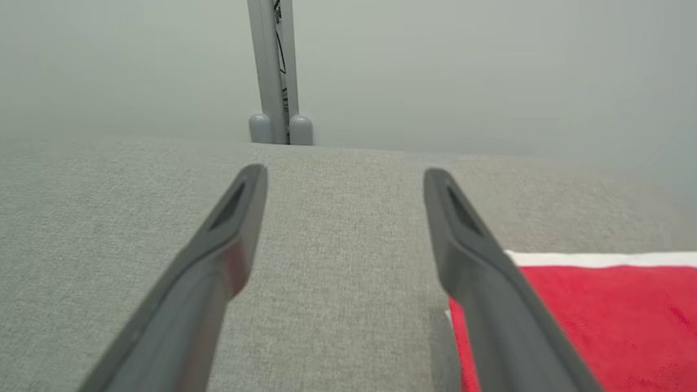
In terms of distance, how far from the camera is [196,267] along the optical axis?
76 millimetres

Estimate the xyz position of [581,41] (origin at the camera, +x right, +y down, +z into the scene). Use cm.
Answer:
(32.4, -21.5, 52.8)

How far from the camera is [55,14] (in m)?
0.59

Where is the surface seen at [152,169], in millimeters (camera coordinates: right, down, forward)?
(-176, -25, 357)

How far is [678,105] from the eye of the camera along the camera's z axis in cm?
56.4

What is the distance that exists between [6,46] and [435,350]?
32.47 inches

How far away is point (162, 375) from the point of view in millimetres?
60

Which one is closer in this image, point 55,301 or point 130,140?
point 55,301

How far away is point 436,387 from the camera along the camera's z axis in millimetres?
209

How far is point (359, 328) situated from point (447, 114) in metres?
0.47

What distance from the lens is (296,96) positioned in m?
0.65

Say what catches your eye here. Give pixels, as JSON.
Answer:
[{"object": "red slab", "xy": [646, 349]}]

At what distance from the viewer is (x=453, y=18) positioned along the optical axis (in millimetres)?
533

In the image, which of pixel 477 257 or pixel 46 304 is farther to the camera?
pixel 46 304

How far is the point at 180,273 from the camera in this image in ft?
0.24

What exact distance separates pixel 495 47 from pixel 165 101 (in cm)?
54.0

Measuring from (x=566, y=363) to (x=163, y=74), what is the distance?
0.71 meters

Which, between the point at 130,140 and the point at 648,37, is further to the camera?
the point at 648,37
